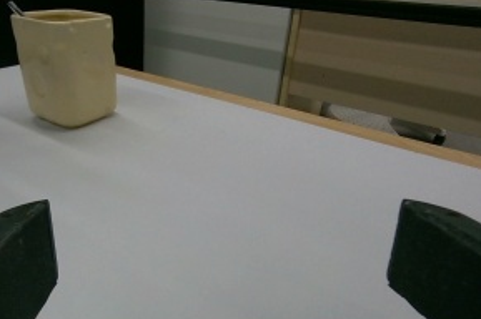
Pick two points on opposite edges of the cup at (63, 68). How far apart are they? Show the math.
Physical span ~ 9.6 cm
Edge pixels: (21, 71), (113, 65)
Apparent span = sqrt((113 - 21)**2 + (71 - 65)**2) = 92 px
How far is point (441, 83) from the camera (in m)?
1.216
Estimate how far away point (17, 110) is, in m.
0.438
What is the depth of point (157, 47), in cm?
174.1
